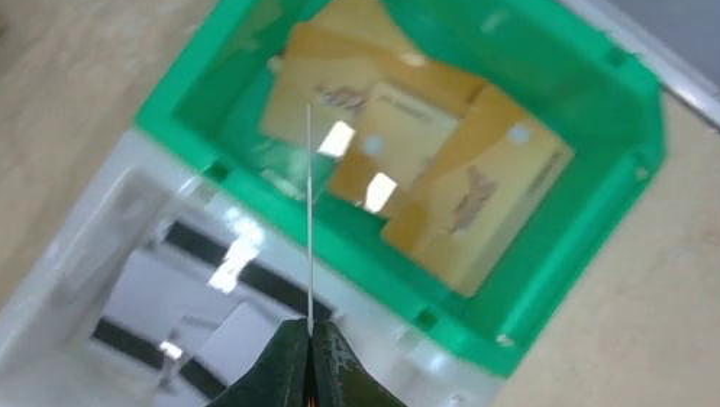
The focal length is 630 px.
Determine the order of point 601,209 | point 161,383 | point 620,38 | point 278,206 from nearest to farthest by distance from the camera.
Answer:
point 278,206 < point 601,209 < point 161,383 < point 620,38

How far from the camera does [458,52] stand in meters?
0.29

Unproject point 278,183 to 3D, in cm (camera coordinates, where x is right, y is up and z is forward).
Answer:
(-3.8, 0.9, 28.9)

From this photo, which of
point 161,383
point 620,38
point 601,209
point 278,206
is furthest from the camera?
point 620,38

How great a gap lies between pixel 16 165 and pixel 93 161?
37mm

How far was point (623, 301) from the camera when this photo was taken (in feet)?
1.01

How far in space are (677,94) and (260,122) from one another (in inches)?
8.35

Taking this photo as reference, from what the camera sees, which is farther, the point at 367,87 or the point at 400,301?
the point at 367,87

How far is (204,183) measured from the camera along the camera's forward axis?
0.22 m

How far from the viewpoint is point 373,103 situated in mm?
288

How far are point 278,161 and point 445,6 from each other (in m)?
0.10

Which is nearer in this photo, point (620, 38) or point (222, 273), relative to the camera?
point (222, 273)

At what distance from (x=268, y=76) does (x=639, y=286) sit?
0.20 metres

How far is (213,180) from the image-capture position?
0.708ft

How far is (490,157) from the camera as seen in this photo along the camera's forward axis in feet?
0.96

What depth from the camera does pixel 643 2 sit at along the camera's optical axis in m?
0.32

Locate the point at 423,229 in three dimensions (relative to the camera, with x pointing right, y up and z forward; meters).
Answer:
(0.029, -0.012, 0.292)

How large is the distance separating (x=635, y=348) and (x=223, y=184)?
0.22m

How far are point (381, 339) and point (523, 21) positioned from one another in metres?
0.12

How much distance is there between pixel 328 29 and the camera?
0.949 feet

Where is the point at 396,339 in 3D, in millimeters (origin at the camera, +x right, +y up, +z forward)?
(12, -48, 222)

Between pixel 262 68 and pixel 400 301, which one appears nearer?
pixel 400 301

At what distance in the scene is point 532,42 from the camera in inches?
9.40
